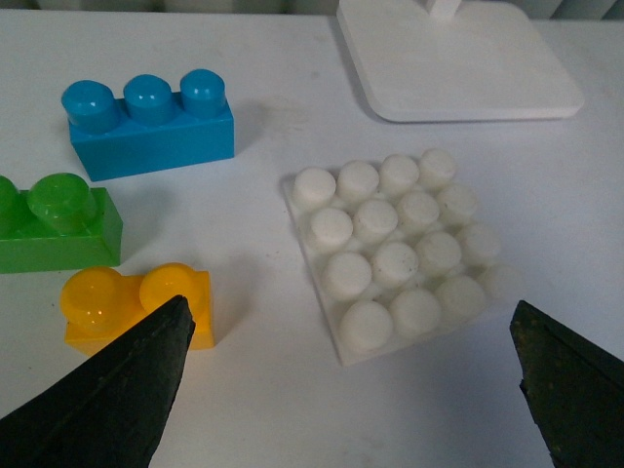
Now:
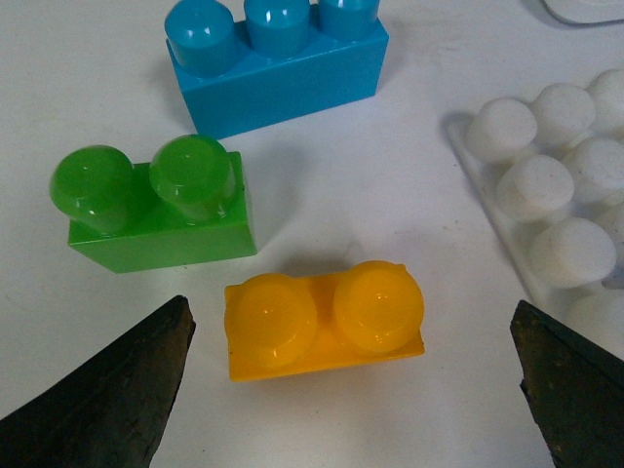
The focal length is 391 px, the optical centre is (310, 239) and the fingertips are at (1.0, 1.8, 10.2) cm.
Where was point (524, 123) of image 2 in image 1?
[325, 185]
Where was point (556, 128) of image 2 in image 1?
[349, 190]
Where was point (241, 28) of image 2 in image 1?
[121, 103]
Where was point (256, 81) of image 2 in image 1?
[132, 140]
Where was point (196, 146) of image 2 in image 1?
[64, 180]
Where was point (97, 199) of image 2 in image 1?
out of view
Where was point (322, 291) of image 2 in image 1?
[137, 282]
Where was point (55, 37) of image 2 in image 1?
out of view
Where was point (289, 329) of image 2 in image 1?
[103, 299]
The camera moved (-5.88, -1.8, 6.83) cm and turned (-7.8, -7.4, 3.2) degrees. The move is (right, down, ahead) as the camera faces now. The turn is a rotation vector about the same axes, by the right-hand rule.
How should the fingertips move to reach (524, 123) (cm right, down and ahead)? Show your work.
Match in image 1: (325, 185)
Lens distortion: small
With the camera's turn undone = (325, 185) rotated by (7.8, 7.4, -3.2) degrees = (373, 126)
Parallax in x = 373 - 524 = -151 px
Pixels from centre = 373 - 310 = 63 px
Depth = (focal length * move right - pixels from centre * move ahead) / parallax = (391 * (-5.88) - 63 * 6.83) / (-151) = (-2299.08 - 430.29) / (-151) = -2729.37 / (-151) = 18.1 cm
Right of the camera = (x - centre x) * depth / focal length = (524 - 310) * 18.1 / 391 = 9.9 cm
Down from the camera = (y - centre y) * depth / focal length = (123 - 239) * 18.1 / 391 = -5.4 cm
Offset = (right, down, depth) - fingertips = (9.9, -5.4, 18.1) - (1.0, 1.8, 10.2) = (8.9, -7.2, 7.9) cm
Between the fingers? no
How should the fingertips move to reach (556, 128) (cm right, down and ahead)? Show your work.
Match in image 1: (349, 190)
Lens distortion: small
With the camera's turn undone = (349, 190) rotated by (7.8, 7.4, -3.2) degrees = (398, 129)
Parallax in x = 398 - 556 = -158 px
Pixels from centre = 398 - 310 = 88 px
Depth = (focal length * move right - pixels from centre * move ahead) / parallax = (391 * (-5.88) - 88 * 6.83) / (-158) = (-2299.08 - 601.04) / (-158) = -2900.12 / (-158) = 18.4 cm
Right of the camera = (x - centre x) * depth / focal length = (556 - 310) * 18.4 / 391 = 11.6 cm
Down from the camera = (y - centre y) * depth / focal length = (128 - 239) * 18.4 / 391 = -5.2 cm
Offset = (right, down, depth) - fingertips = (11.6, -5.2, 18.4) - (1.0, 1.8, 10.2) = (10.6, -7.0, 8.2) cm
Between the fingers? no
